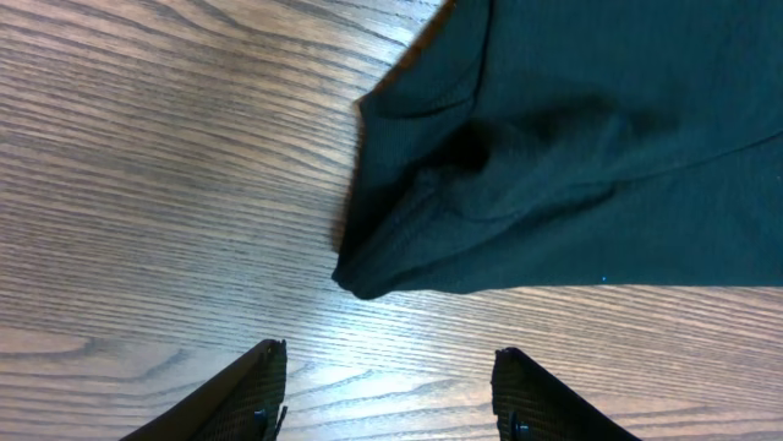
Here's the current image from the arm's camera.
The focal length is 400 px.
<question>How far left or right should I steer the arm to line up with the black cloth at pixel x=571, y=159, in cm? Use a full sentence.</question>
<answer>Relative to the jaws, the side-to-side position of the black cloth at pixel x=571, y=159 is 7.5 cm right.</answer>
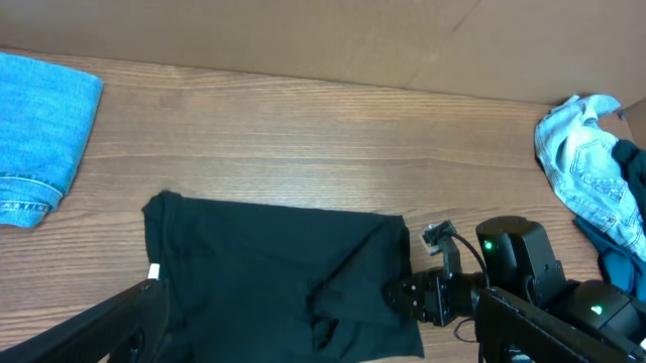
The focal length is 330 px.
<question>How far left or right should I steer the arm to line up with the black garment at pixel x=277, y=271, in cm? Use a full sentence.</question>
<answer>Relative to the jaws, the side-to-side position of the black garment at pixel x=277, y=271 is 7.1 cm left.</answer>
